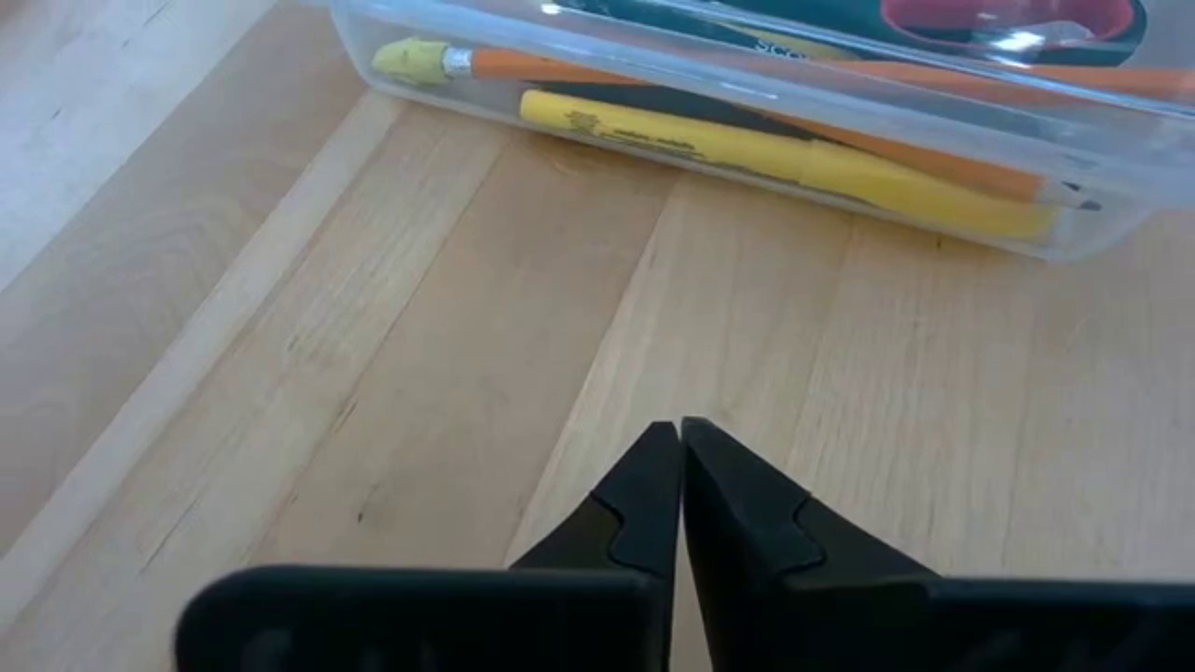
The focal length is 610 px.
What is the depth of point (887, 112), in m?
0.120
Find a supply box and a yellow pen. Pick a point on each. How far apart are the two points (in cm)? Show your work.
Supply box: at (981, 120), depth ≈ 11.9 cm
Yellow pen: at (815, 165), depth ≈ 13.7 cm
Offset in the image plane ≈ 2.7 cm
Depth offset = 13.7 - 11.9 = 1.8 cm
Straight-line distance = sqrt(offset in the image plane^2 + depth offset^2) = sqrt(2.7^2 + 1.8^2) = 3.2 cm
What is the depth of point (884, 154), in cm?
13.3
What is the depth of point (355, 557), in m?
0.119
